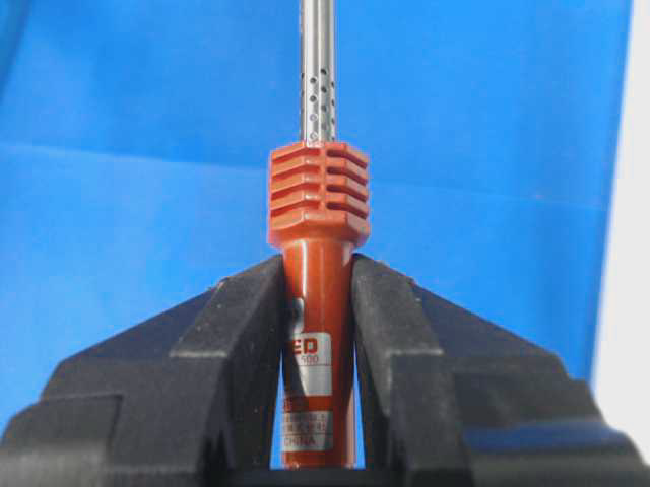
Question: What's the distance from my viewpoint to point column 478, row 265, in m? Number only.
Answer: 0.253

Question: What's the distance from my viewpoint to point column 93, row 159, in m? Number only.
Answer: 0.299

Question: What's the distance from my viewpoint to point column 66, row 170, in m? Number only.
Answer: 0.301

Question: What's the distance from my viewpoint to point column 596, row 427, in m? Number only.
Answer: 0.070

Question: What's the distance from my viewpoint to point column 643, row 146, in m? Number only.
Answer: 0.243

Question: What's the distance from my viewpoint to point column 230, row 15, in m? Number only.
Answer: 0.296

